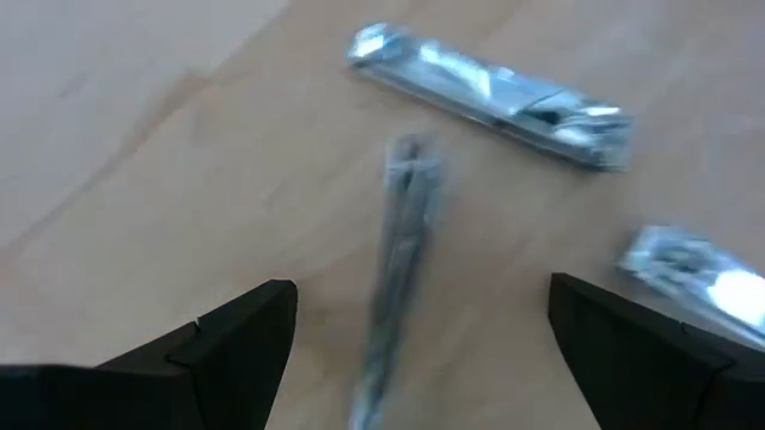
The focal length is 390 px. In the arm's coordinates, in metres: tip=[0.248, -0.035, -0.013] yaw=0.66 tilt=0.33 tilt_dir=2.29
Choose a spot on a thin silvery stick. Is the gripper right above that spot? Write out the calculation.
Thin silvery stick: at (401, 263)
Going straight down, the gripper lands at: (421, 285)
Offset right in the image: about -0.005 m
Offset up in the image: about 0.006 m
Image right, in the arm's axes = (cos(yaw), sin(yaw)) = (cos(0.66), sin(0.66)) = (0.790, 0.613)
Image up, in the arm's axes = (-sin(yaw), cos(yaw)) = (-0.613, 0.790)
Move = offset right * image right + offset up * image up = -0.005 * (0.790, 0.613) + 0.006 * (-0.613, 0.790) = (-0.008, 0.002) m
Goal = tip + move = (0.248, -0.035) + (-0.008, 0.002) = (0.240, -0.033) m
Length of the move = sqrt((-0.008)^2 + 0.002^2) = 0.008 m
Lined up (within 0.02 m)? 0.008 < 0.02, so yes
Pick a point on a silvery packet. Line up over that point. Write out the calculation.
Silvery packet: at (490, 97)
Going straight down, the gripper lands at: (421, 285)
Offset right in the image: about 0.018 m
Offset up in the image: about 0.052 m
Image right, in the arm's axes = (cos(yaw), sin(yaw)) = (cos(0.66), sin(0.66)) = (0.790, 0.613)
Image up, in the arm's axes = (-sin(yaw), cos(yaw)) = (-0.613, 0.790)
Move = offset right * image right + offset up * image up = 0.018 * (0.790, 0.613) + 0.052 * (-0.613, 0.790) = (-0.018, 0.052) m
Goal = tip + move = (0.248, -0.035) + (-0.018, 0.052) = (0.230, 0.017) m
Length of the move = sqrt((-0.018)^2 + 0.052^2) = 0.055 m
Already lined up (within 0.02 m)? 0.055 >= 0.02, so no
